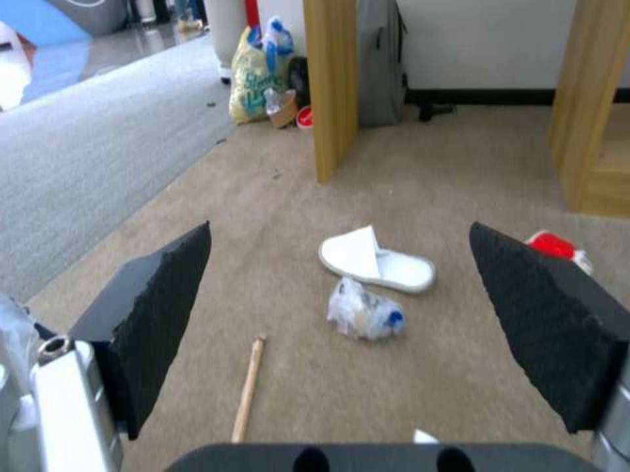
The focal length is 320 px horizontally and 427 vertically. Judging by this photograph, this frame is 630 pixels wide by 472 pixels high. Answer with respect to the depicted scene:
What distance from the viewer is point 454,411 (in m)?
0.493

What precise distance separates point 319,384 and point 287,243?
351 millimetres

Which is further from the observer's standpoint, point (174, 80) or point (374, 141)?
point (174, 80)

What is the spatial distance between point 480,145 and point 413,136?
230 mm

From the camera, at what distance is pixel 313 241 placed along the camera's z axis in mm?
834

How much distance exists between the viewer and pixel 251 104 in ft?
4.857

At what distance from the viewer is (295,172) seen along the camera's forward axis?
1.114 meters

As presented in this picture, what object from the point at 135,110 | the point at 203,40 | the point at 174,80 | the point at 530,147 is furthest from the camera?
the point at 203,40

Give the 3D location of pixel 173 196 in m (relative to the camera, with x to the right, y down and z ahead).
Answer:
(-0.495, -0.102, 1.097)

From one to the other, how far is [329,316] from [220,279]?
0.978ft

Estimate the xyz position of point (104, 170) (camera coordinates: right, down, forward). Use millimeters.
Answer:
(-911, -213, 1355)

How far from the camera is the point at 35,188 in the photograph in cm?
129.6

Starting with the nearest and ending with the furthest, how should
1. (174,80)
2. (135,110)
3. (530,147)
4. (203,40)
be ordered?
(530,147) → (135,110) → (174,80) → (203,40)

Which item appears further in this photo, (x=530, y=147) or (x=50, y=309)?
(x=530, y=147)

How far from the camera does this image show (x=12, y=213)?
1170 mm

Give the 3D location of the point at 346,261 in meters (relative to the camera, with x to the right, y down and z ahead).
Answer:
(0.068, 0.043, 0.727)

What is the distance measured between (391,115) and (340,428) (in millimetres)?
1014

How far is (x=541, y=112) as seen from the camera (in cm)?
120.6

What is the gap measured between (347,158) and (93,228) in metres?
0.867

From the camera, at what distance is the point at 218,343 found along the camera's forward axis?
64.1 centimetres

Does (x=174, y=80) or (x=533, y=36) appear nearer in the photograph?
(x=533, y=36)

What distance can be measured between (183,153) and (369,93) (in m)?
0.819

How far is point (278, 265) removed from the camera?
0.785m
